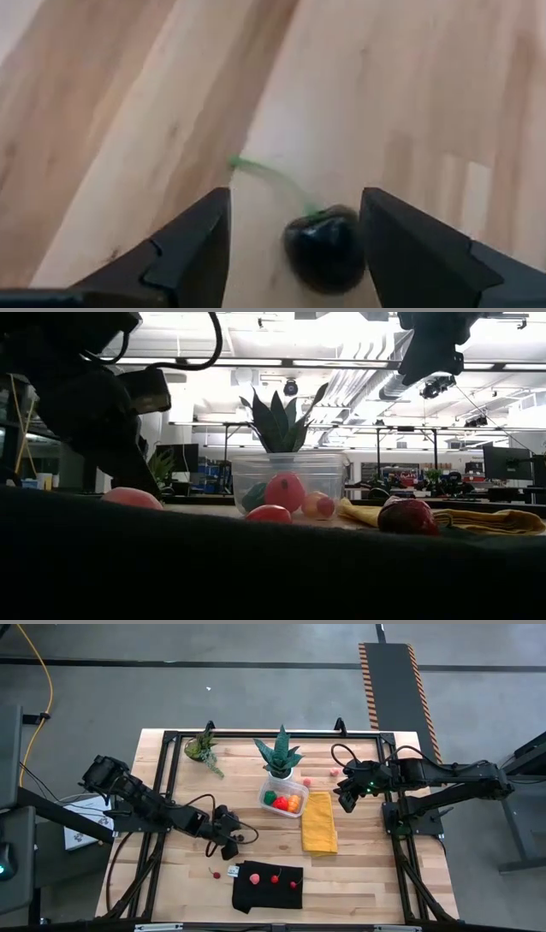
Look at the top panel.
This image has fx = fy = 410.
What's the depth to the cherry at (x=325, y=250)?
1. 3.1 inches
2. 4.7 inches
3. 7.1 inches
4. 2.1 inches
2

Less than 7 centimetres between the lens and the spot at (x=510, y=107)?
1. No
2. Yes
1

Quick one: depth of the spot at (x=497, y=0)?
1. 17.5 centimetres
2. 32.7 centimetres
1

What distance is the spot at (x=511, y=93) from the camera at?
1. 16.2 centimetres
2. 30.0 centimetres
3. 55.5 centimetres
1

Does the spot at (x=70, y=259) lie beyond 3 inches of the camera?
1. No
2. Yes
2

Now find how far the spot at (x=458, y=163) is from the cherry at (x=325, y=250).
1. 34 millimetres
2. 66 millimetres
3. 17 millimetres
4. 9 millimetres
2

